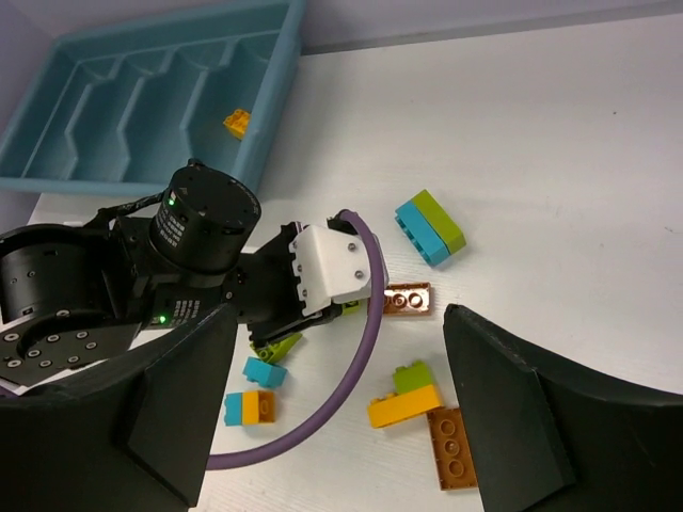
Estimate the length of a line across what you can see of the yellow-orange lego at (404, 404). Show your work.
Actual size ~ 6.4 cm
Opposite edges: (369, 416), (438, 393)
Size in pixels = sqrt((438 - 369)**2 + (416 - 393)**2) = 73 px
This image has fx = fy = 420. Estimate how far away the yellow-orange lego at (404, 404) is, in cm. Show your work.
Distance from the camera = focal length * actual size / size in pixels = 420 * 6.4 / 73 = 36.8 cm
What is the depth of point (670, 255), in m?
0.351
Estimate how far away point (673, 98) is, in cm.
39.5
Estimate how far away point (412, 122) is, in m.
0.497
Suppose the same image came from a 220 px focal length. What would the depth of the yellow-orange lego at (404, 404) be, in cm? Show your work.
Distance from the camera = focal length * actual size / size in pixels = 220 * 6.4 / 73 = 19.3 cm
